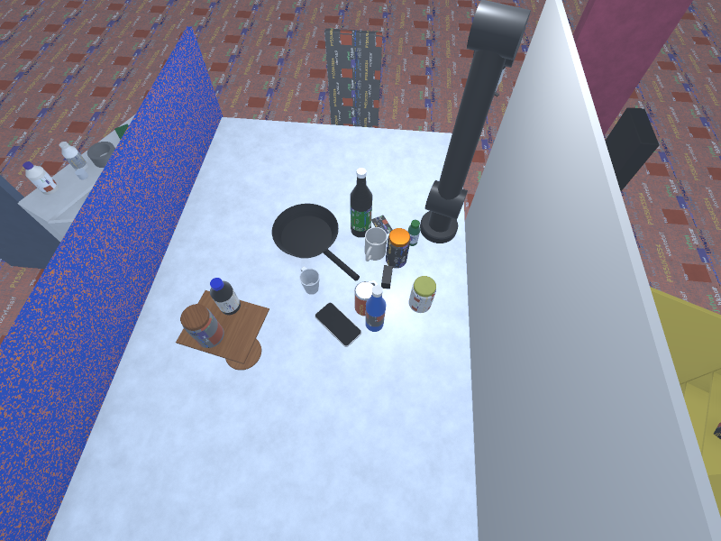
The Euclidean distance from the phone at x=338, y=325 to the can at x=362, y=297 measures 0.14 m.
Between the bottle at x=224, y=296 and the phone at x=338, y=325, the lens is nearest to the bottle.
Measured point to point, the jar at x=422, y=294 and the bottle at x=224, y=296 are 0.57 m apart.
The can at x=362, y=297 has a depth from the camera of 1.22 m.
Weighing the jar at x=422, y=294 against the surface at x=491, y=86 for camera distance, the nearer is the surface at x=491, y=86.
